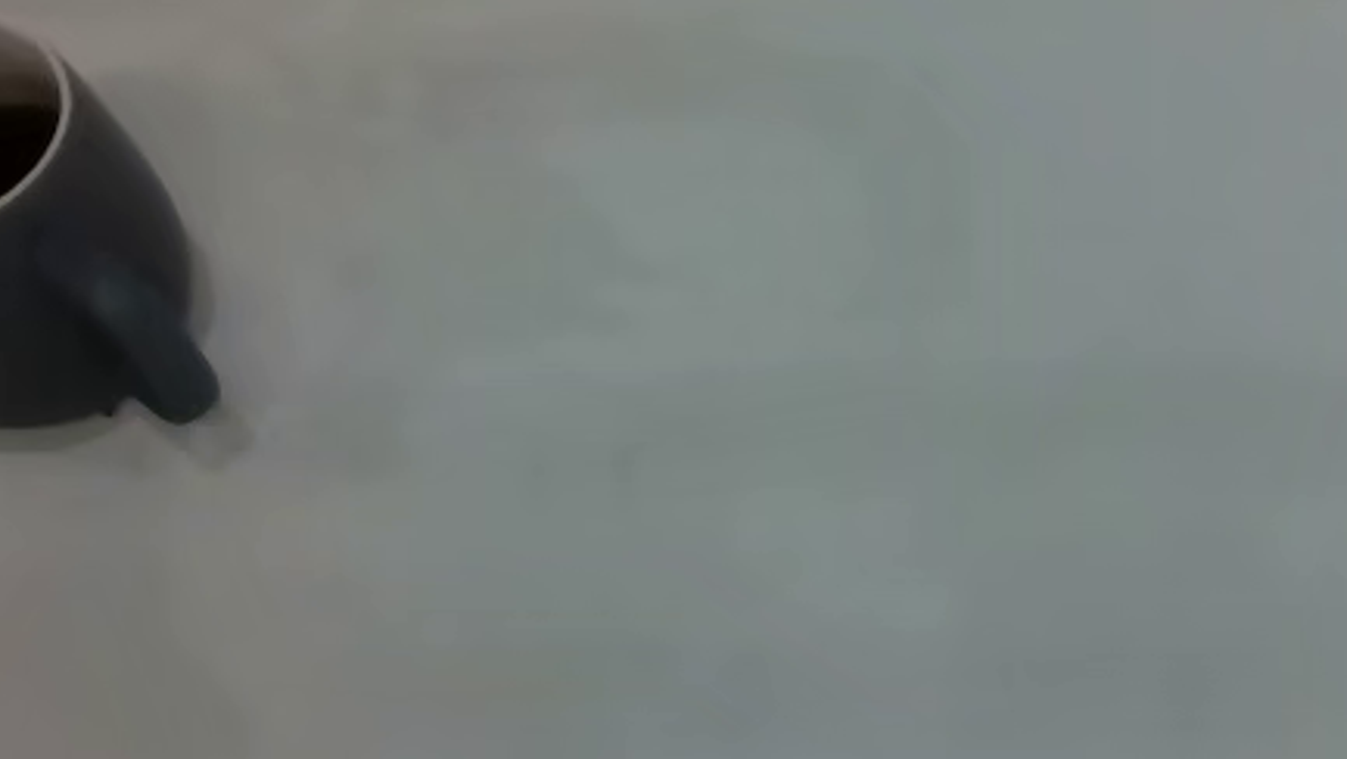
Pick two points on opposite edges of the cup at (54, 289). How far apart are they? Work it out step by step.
True span ≈ 10.5 cm
Edge pixels: (54, 54), (54, 424)
Span in pixels = 424 − 54 = 370 px
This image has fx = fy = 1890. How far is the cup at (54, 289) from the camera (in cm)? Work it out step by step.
Distance = focal length × true span ÷ span in pixels = 1890 × 10.5 ÷ 370 = 53.6 cm
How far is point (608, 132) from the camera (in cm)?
61.5
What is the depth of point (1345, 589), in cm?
53.7
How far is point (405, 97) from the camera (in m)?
0.620
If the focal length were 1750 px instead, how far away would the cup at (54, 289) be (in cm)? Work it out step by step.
Distance = focal length × true span ÷ span in pixels = 1750 × 10.5 ÷ 370 = 49.7 cm
